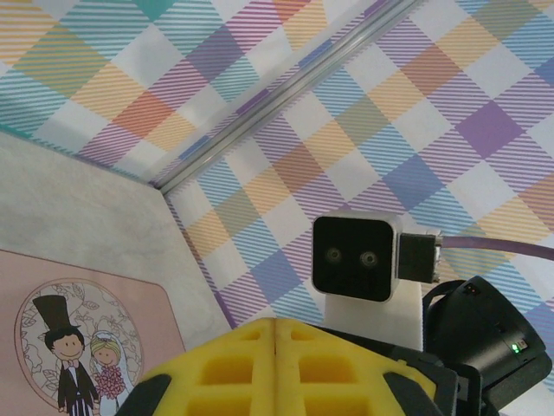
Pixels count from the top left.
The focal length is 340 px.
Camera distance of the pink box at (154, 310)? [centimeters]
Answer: 37.2 cm
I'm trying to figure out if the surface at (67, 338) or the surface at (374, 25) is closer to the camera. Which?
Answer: the surface at (67, 338)
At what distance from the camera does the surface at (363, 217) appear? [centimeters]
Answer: 16.7 cm
